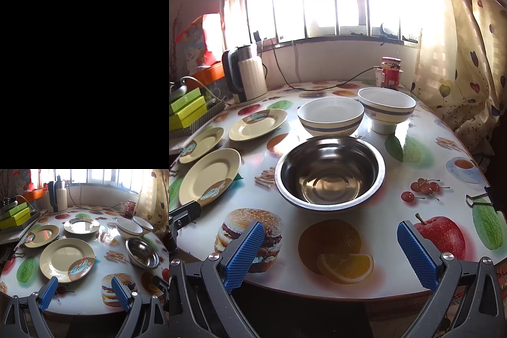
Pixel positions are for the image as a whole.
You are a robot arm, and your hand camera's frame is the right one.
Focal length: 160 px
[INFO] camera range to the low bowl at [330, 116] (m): 0.282
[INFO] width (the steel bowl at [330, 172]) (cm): 12.6
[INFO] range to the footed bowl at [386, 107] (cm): 22.8
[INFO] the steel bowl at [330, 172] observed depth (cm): 22.5
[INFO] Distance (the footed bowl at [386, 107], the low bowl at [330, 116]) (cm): 10.4
